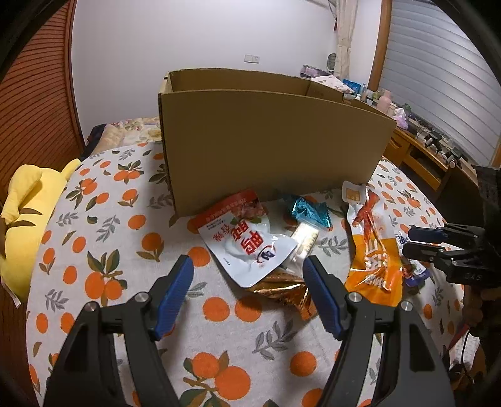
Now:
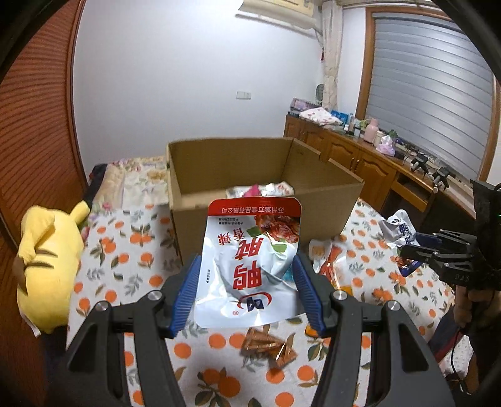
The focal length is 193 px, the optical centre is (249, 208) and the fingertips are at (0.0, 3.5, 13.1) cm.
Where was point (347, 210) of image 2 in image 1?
[376, 157]
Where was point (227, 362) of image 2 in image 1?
[230, 343]
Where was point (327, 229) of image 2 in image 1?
[357, 173]
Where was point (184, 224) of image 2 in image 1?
[176, 118]
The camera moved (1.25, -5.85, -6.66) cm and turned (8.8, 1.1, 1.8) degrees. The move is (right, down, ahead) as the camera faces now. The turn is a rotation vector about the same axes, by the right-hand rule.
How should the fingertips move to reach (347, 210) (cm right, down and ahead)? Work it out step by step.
Match in image 1: (376, 157)
Lens distortion: too large to triangulate
Estimated depth ~ 31.4 cm
Right of the camera ~ 17.7 cm
Down from the camera ~ 0.4 cm
From the fingertips = (right, down, depth) - fingertips = (17.7, 0.4, 31.4) - (0.0, 3.5, 13.1) = (17.7, -3.1, 18.3) cm
Between the fingers? no
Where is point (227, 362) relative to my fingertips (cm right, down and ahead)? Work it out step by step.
Match in image 1: (230, 343)
Lens distortion: too large to triangulate
Estimated depth ~ 16.2 cm
Right of the camera ~ -2.4 cm
Down from the camera ~ 17.1 cm
From the fingertips = (right, down, depth) - fingertips = (-2.4, 17.1, 16.2) - (0.0, 3.5, 13.1) = (-2.4, 13.6, 3.1) cm
Between the fingers? no
